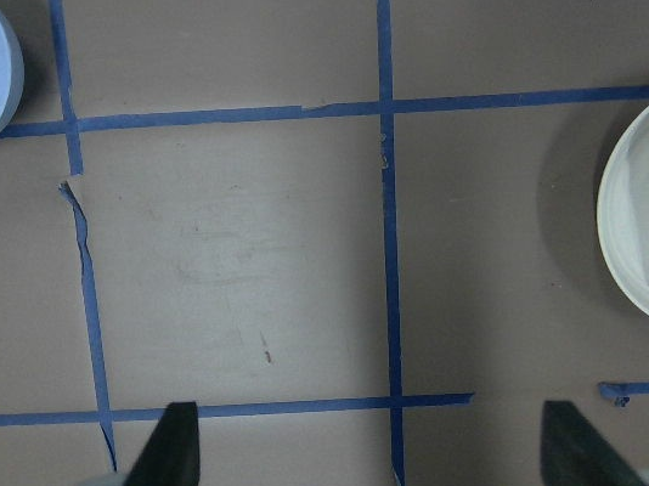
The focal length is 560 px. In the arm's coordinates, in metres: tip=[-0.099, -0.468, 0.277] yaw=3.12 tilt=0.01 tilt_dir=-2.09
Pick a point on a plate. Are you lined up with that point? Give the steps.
Plate: pixel (627, 216)
Where the gripper would land: (339, 247)
Error right in the picture ≈ 0.222 m
Error up in the picture ≈ 0.020 m
Picture right, in the arm's axes = (cos(yaw), sin(yaw)) = (cos(3.12), sin(3.12)) = (-1.000, 0.022)
Picture up, in the arm's axes = (-sin(yaw), cos(yaw)) = (-0.022, -1.000)
Move = error right × picture right + error up × picture up = 0.222 × (-1.000, 0.022) + 0.020 × (-0.022, -1.000) = (-0.222, -0.015) m
New position = tip + move = (-0.099, -0.468) + (-0.222, -0.015) = (-0.321, -0.483) m
Length of the move = √((-0.222)² + (-0.015)²) = 0.223 m
Lined up (within 0.02 m)? 0.223 ≥ 0.02, so no
